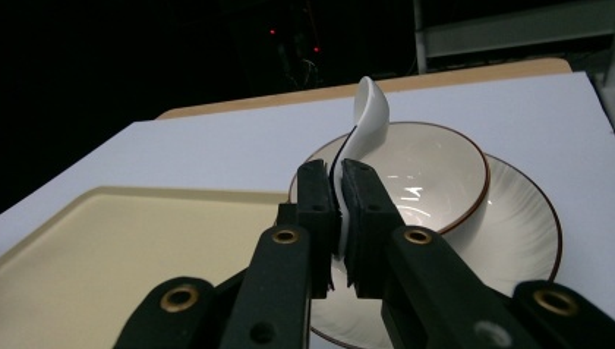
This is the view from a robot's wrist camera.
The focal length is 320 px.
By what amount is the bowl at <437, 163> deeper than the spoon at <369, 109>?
approximately 6.2 centimeters
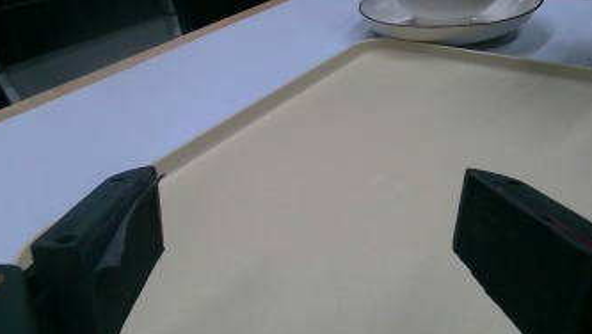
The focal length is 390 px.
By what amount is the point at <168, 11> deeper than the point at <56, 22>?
approximately 29.0 centimeters
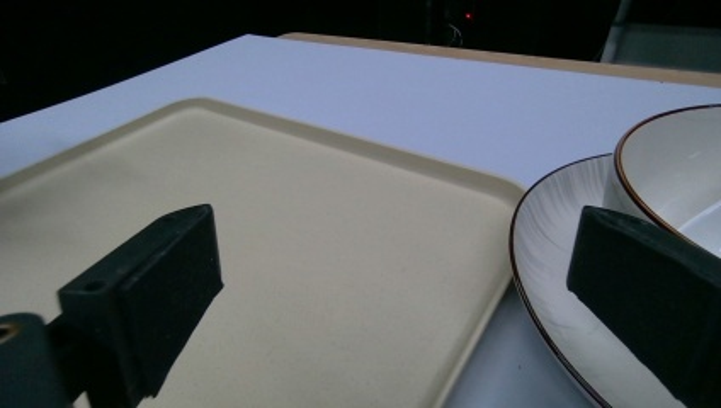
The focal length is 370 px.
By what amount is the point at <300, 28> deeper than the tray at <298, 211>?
approximately 101.3 centimeters
